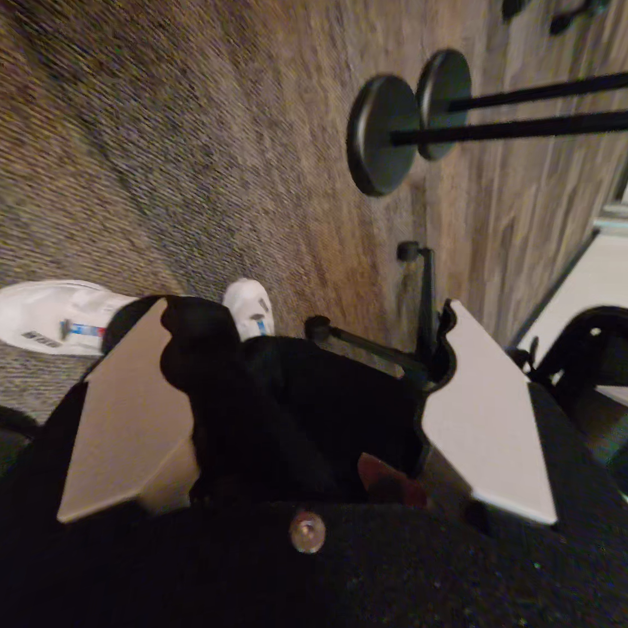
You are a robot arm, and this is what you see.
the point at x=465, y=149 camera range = 99.4cm
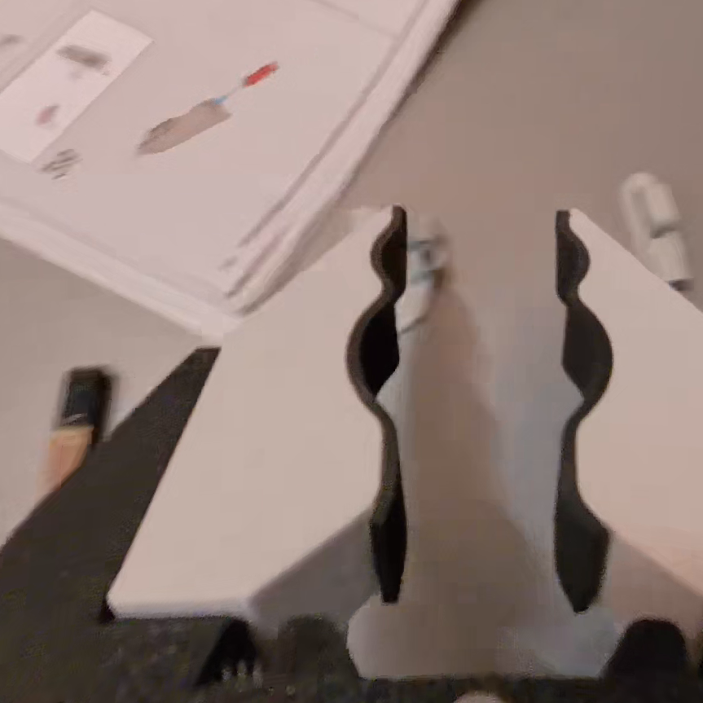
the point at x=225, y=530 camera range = 7.6cm
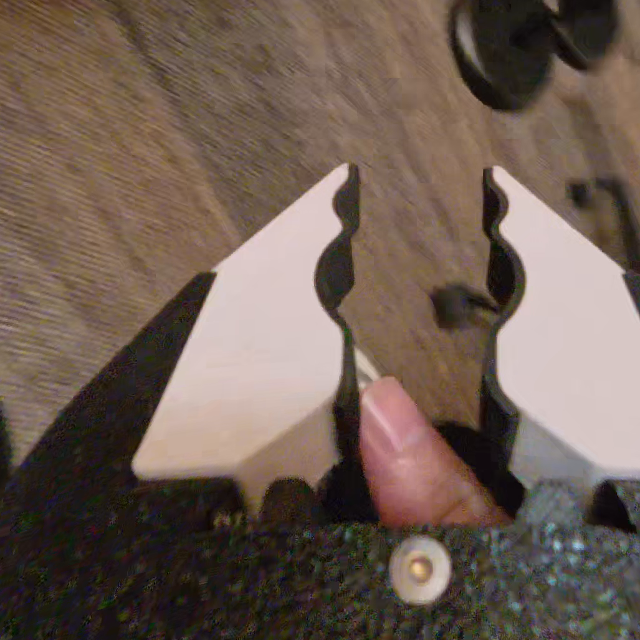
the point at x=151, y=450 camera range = 7.5cm
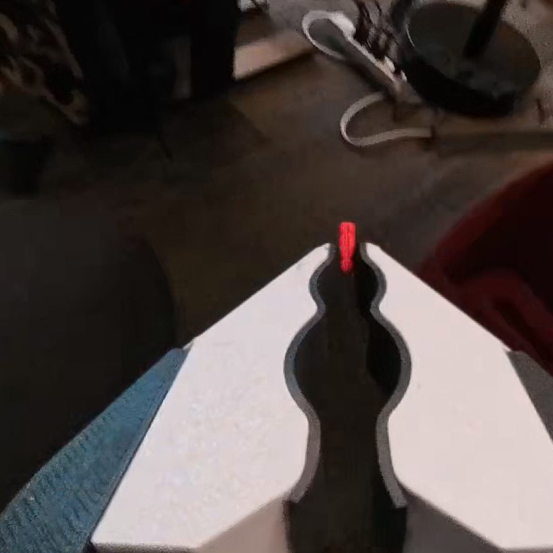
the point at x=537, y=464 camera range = 6.8cm
